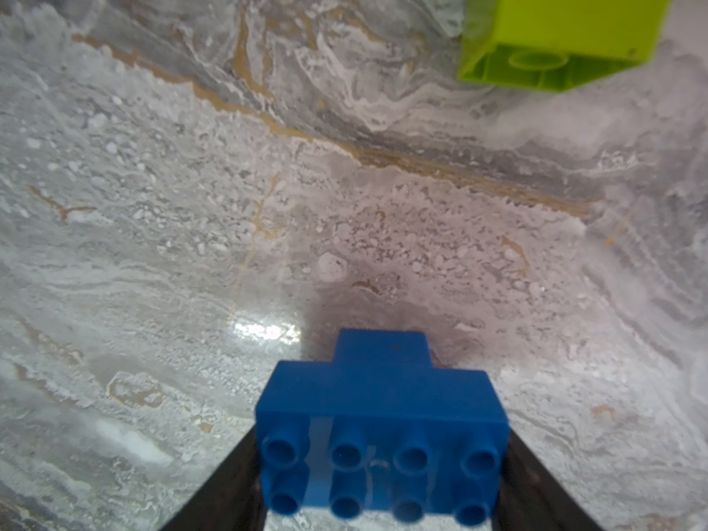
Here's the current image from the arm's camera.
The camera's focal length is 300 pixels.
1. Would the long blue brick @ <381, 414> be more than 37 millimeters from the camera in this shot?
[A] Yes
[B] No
A
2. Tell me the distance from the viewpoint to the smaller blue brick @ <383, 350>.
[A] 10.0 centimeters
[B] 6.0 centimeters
A
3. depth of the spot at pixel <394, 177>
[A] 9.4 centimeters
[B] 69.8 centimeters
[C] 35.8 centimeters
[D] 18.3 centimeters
A
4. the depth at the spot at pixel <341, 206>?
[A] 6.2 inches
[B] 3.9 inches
B
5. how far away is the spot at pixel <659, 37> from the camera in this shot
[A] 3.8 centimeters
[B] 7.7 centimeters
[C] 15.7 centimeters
B
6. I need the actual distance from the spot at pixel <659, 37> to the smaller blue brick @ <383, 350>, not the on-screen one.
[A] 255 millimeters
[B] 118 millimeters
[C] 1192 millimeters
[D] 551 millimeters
B
